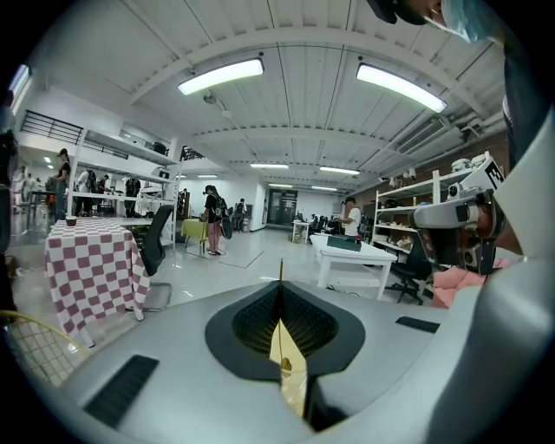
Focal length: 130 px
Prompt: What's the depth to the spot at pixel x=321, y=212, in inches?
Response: 196.7 in

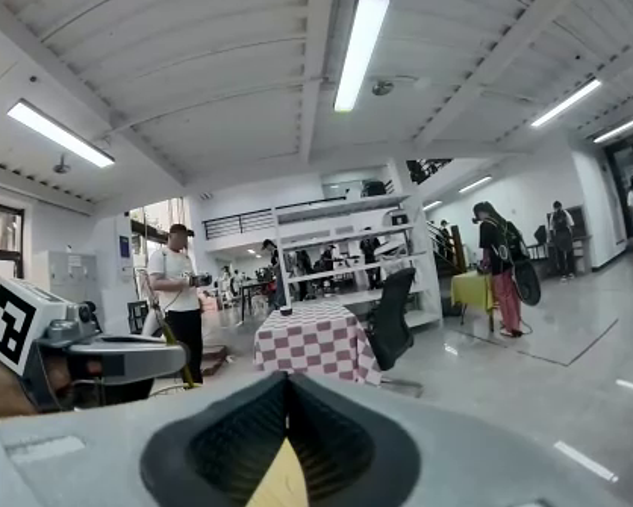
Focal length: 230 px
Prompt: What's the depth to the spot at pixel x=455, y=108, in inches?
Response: 103.9 in

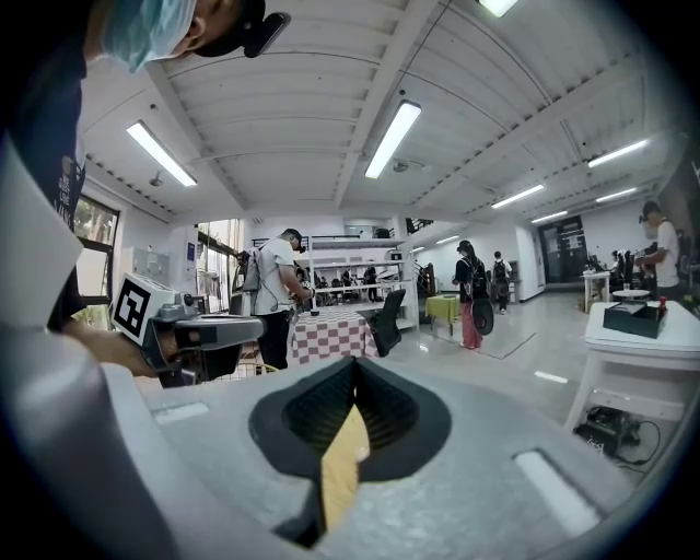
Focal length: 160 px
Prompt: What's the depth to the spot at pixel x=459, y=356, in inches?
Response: 76.6 in

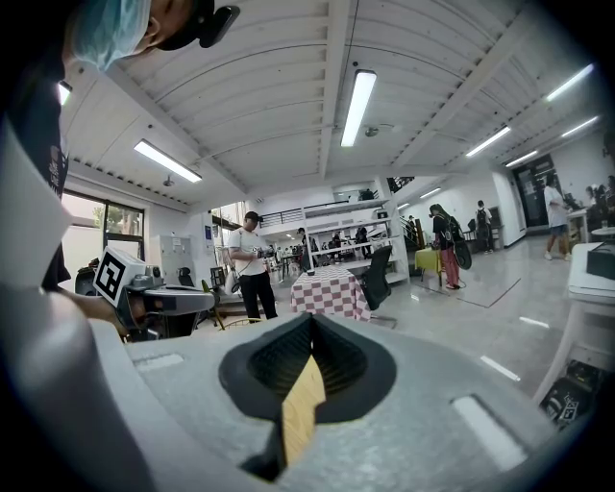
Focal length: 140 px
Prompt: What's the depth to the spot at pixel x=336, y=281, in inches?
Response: 53.0 in

